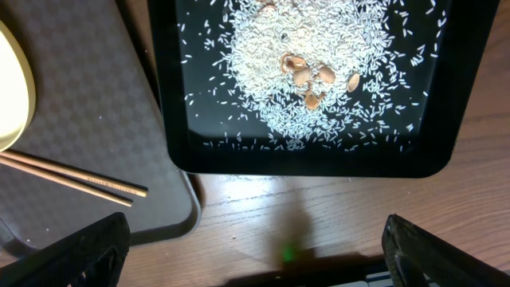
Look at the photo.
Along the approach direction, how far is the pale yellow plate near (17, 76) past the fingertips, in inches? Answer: 8.1 inches.
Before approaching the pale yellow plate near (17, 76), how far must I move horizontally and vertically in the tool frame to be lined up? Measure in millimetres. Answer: 253 millimetres to the left, then 21 millimetres up.
